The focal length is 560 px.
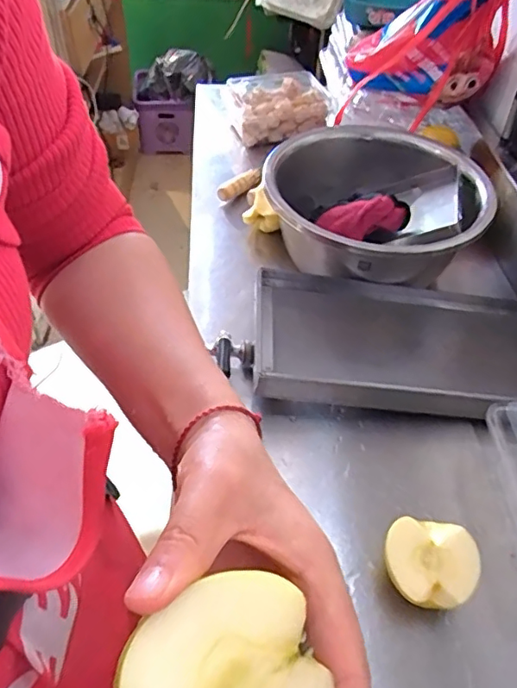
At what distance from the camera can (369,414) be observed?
0.579 m

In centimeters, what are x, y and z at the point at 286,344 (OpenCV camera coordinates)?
(2.9, 0.0, 57.5)

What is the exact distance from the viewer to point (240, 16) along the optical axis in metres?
2.342

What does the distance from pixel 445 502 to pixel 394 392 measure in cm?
11.1

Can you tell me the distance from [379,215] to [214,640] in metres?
0.571

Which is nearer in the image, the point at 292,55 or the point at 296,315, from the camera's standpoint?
the point at 296,315

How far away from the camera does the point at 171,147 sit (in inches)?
90.60

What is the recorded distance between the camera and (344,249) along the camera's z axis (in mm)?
606

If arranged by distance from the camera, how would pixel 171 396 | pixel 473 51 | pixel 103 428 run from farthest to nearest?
pixel 473 51
pixel 171 396
pixel 103 428

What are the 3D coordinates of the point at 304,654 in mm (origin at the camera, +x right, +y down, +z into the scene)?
(15, 102, 187)

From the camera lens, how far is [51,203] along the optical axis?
0.986 feet

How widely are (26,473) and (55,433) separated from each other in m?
0.031

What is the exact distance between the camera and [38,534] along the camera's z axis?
0.241 m

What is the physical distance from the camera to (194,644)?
0.173 m

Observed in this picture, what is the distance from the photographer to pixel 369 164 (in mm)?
781

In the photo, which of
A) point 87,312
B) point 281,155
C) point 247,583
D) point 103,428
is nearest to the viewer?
point 247,583

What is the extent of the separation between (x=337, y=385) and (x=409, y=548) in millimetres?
157

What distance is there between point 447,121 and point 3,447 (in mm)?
862

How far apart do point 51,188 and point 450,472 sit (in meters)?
0.444

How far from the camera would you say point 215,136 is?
1.030m

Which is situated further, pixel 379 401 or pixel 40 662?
pixel 379 401

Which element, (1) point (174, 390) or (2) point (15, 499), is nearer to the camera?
(2) point (15, 499)

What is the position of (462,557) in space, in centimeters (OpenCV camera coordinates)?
(16.0, 16.7, 44.3)
